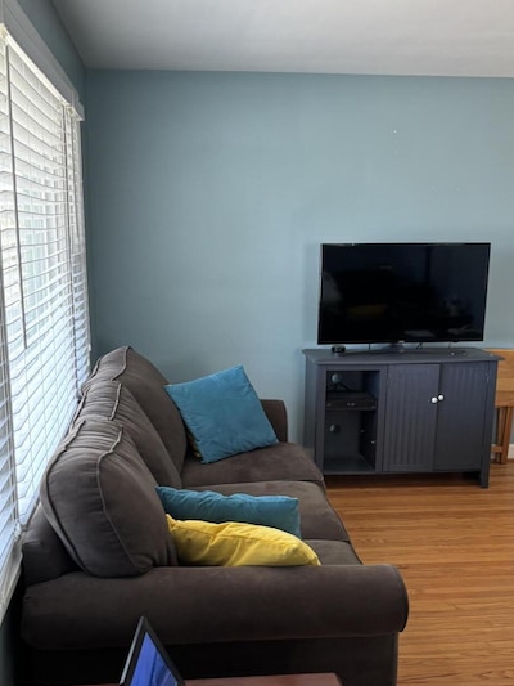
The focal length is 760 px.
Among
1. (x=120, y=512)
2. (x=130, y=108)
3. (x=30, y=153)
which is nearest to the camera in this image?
(x=120, y=512)

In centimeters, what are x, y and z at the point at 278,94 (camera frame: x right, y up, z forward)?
(12, 147, 466)

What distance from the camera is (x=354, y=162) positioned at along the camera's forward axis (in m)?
4.77

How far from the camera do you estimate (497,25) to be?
11.8ft

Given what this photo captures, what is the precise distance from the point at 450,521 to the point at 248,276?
1908mm

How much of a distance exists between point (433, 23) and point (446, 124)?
131 cm

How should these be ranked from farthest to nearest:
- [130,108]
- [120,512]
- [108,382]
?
[130,108]
[108,382]
[120,512]

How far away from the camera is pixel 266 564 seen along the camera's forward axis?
1.93m

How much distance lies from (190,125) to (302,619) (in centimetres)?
346

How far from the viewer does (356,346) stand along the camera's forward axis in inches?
191

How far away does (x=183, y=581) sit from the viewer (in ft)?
6.03

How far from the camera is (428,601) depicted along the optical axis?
10.4ft

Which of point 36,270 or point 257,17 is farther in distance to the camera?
point 257,17

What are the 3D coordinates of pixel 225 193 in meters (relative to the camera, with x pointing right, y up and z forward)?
(-0.19, 0.90, 4.70)

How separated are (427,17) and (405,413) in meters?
2.14

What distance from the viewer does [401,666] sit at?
2.67m

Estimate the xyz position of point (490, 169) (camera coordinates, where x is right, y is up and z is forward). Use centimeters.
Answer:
(146, 108, 489)

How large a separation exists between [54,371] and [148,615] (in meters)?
1.46

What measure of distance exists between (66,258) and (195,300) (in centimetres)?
139

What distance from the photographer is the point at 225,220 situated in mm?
4729

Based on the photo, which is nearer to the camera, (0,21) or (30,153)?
(0,21)

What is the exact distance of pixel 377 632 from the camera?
1.87m
